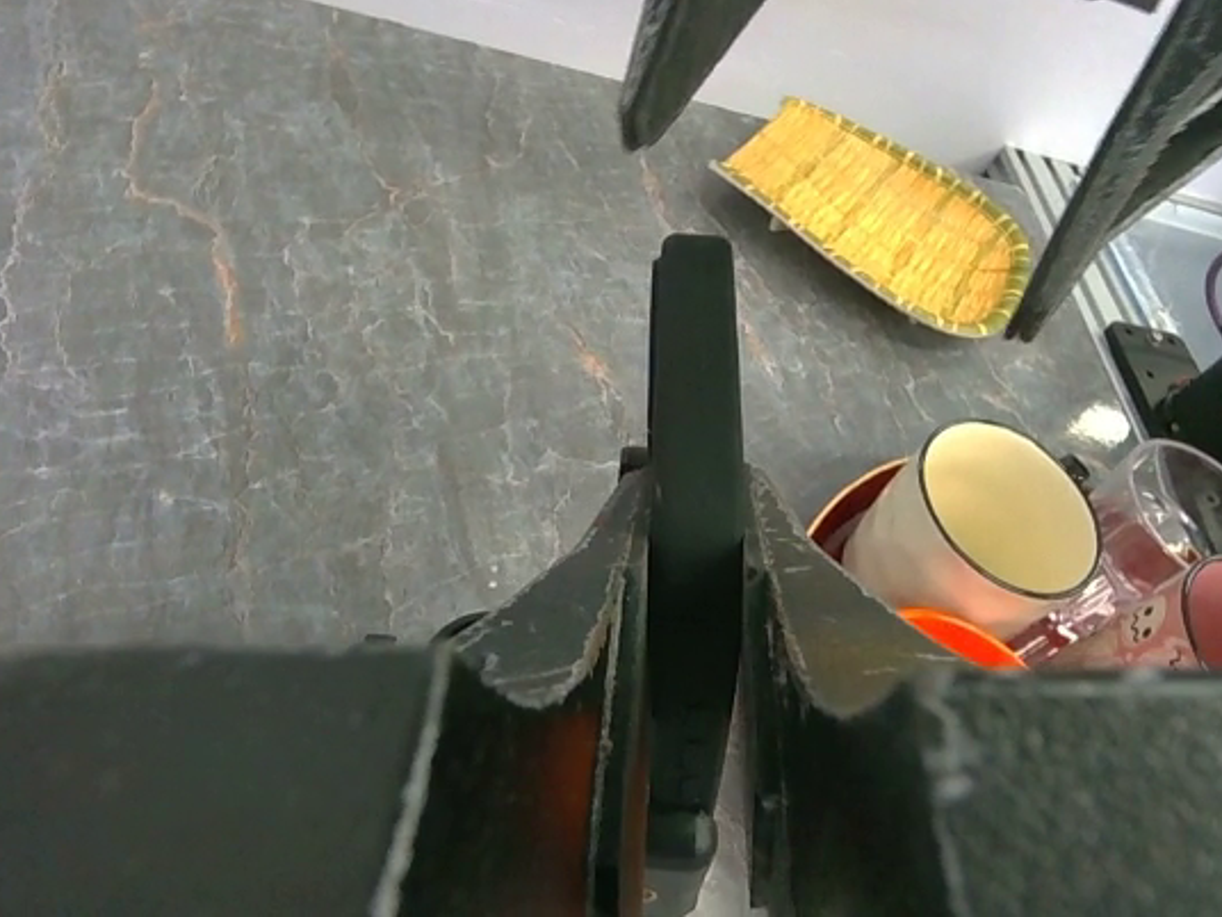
What width must the gripper clear to close on the white cup?
81 mm.
